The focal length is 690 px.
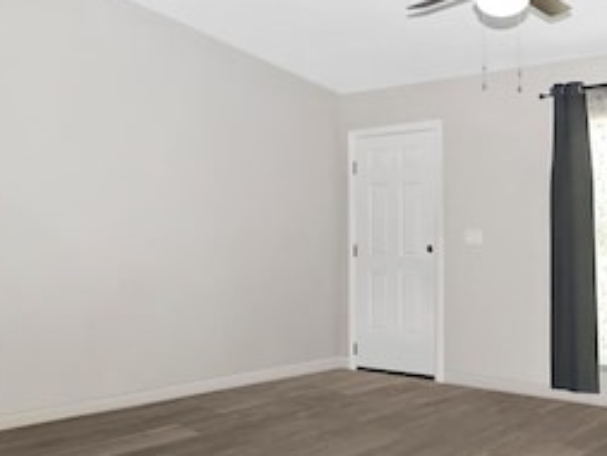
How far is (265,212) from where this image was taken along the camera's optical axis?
241 inches

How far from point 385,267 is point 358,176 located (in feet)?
3.03

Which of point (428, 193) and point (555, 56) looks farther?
point (428, 193)

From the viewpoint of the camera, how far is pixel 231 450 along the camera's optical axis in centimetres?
412

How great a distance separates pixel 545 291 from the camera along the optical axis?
204 inches

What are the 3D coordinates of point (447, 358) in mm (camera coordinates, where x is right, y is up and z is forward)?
(1258, -1128, 5809)

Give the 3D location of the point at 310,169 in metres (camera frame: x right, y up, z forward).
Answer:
(0.10, 0.54, 6.48)

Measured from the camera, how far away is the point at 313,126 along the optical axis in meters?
6.52

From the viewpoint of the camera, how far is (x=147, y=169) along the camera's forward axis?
5394mm

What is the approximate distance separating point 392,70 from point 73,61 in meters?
2.52

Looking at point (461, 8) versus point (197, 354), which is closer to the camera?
point (461, 8)

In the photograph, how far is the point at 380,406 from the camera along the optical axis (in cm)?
506

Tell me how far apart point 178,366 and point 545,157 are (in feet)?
10.8

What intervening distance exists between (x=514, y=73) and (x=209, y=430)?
354 cm

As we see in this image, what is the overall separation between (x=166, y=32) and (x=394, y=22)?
5.77ft

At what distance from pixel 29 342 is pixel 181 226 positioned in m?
1.37

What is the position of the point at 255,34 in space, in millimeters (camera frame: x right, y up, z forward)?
(-346, 1531, 5658)

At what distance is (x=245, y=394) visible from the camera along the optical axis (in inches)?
217

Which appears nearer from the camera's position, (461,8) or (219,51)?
(461,8)

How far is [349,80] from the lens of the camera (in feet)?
21.0

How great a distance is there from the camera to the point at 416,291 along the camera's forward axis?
6.07 m
